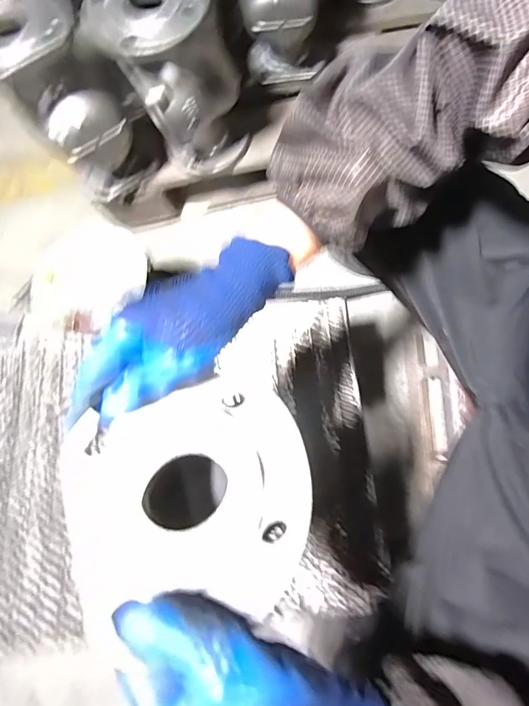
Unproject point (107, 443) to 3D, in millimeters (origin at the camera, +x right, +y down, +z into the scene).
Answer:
(-97, 52, 267)

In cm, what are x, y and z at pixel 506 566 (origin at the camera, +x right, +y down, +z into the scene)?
(20.7, 17.4, 31.3)

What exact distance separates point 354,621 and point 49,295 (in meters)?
0.592

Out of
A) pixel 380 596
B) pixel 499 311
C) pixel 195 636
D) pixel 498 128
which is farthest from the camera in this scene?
pixel 380 596

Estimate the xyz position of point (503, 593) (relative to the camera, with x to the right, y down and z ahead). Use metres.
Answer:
(0.189, 0.181, 0.293)

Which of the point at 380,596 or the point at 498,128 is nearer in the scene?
the point at 498,128

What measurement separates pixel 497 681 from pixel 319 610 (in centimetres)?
28.4

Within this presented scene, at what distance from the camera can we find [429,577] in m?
0.350

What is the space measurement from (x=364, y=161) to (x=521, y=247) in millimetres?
220

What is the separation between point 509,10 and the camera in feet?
0.441

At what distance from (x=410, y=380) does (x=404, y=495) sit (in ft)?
0.663

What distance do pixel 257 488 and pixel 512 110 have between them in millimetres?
273

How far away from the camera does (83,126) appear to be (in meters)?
0.529

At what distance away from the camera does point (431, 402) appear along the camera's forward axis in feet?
2.182

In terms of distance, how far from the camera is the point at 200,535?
254mm

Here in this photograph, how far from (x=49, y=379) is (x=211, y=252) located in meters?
0.406

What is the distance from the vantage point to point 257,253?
23.5 cm

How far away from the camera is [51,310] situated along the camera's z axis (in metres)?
0.570

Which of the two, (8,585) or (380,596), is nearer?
(380,596)

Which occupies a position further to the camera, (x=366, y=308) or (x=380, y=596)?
(x=366, y=308)

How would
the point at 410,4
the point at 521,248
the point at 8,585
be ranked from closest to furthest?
the point at 521,248 < the point at 8,585 < the point at 410,4

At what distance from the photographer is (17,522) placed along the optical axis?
0.585 metres

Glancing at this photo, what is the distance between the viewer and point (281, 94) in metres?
0.699
